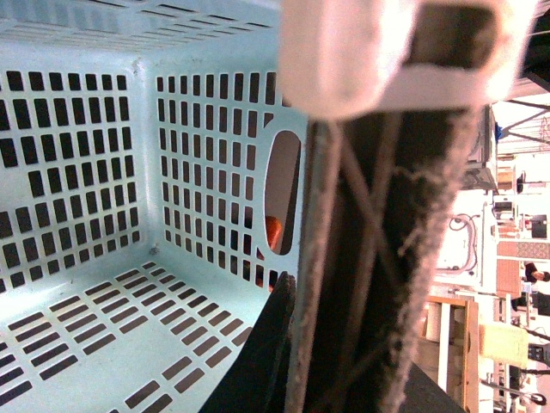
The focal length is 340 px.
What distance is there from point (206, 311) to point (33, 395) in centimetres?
13.7

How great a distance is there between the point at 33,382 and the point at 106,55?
0.255m

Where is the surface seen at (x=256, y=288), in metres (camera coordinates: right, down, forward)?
(-0.016, 0.068, 0.302)

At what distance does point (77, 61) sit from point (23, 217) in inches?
5.14

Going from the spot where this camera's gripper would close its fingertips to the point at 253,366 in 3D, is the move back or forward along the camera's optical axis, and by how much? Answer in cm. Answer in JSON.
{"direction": "back", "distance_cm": 2.9}

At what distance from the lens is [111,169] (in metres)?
0.319

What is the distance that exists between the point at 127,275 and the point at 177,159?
5.25 inches

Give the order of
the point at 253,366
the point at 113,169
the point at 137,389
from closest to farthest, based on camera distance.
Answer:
the point at 253,366, the point at 137,389, the point at 113,169

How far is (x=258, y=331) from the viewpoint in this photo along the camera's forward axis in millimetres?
80

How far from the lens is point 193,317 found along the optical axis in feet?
1.015

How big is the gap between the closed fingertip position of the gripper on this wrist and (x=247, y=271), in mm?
209

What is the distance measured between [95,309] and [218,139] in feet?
0.618

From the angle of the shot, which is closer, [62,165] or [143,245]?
[62,165]

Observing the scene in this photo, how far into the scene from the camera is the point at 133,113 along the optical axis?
320mm

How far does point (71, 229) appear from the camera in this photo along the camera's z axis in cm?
30.4

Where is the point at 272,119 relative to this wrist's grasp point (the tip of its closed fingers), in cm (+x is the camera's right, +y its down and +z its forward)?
(-1.0, -8.8, 14.9)

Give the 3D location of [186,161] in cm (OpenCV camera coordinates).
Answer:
(-8.3, -4.6, 32.2)

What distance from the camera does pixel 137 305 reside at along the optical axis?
31.7 centimetres

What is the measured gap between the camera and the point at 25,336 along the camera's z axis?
0.272 metres

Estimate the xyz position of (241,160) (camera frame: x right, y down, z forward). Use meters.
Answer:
(-0.027, -0.041, 0.282)

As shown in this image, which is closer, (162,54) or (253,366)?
(253,366)

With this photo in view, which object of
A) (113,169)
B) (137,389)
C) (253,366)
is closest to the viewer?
(253,366)

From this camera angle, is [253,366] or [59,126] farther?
[59,126]

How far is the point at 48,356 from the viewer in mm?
259

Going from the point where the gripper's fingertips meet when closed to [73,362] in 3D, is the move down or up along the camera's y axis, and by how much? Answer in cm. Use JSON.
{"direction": "down", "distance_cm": 9.4}

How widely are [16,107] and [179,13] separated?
16.5cm

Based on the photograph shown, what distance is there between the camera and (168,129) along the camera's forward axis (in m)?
0.323
